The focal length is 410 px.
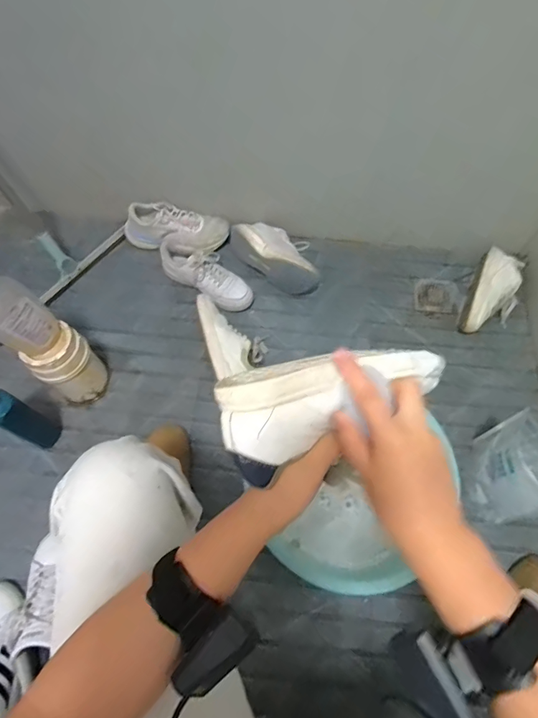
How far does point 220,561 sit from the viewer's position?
0.328m

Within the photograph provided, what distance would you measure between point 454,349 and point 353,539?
0.471 metres

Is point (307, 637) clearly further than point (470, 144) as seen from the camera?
No

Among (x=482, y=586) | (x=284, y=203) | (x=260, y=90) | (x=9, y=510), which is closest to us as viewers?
(x=482, y=586)

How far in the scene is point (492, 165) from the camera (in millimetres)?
993

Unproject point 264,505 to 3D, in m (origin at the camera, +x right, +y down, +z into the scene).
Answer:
(-0.003, 0.116, 0.327)

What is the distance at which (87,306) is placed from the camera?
3.102 ft

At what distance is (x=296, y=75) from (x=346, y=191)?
309mm

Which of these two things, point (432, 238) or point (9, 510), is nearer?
point (9, 510)

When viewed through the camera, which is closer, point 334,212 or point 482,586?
point 482,586

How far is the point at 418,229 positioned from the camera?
3.442 feet

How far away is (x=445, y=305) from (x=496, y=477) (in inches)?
16.72

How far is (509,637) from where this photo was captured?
0.914 feet

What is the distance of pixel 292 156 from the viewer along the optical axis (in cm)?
108.0

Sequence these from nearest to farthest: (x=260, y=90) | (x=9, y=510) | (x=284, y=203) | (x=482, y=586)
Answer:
(x=482, y=586)
(x=9, y=510)
(x=260, y=90)
(x=284, y=203)

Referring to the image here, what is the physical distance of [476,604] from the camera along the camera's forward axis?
0.272 metres

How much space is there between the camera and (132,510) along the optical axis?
1.265ft

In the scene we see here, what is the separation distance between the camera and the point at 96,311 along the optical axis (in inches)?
37.11

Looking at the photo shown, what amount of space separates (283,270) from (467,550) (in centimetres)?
75.0

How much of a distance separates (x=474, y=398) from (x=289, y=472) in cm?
68.4

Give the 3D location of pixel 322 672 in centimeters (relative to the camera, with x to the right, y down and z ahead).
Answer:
(8.8, 51.7, 68.1)

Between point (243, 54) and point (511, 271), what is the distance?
2.479 feet

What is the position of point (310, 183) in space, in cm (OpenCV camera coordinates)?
(11.4, -48.2, 113.4)
